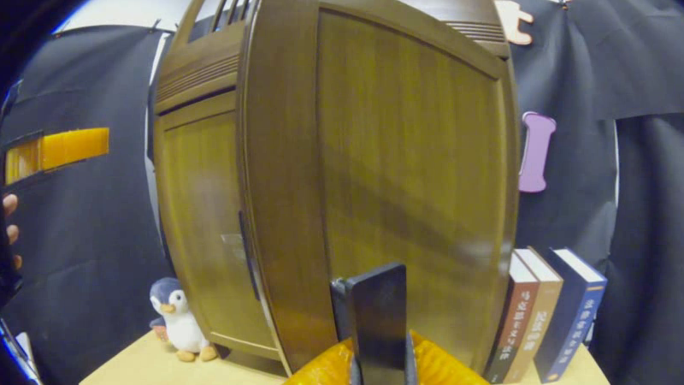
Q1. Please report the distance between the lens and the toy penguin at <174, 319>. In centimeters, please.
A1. 49

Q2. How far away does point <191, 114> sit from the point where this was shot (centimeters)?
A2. 37

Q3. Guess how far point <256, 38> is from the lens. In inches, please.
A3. 4

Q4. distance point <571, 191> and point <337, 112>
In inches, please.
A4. 38

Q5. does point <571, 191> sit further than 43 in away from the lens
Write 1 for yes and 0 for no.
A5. 0

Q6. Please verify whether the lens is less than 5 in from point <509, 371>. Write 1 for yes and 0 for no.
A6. 0

